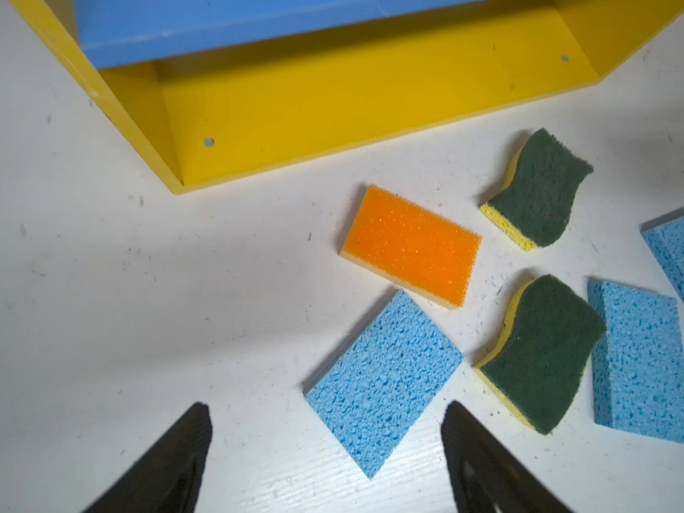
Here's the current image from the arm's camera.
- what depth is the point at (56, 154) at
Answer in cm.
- 25.3cm.
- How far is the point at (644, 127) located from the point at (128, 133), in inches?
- 21.5in.
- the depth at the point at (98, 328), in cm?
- 22.6cm.
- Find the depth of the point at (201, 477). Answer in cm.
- 8.8cm.
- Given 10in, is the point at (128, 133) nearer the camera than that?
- Yes.
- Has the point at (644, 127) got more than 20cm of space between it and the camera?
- Yes.
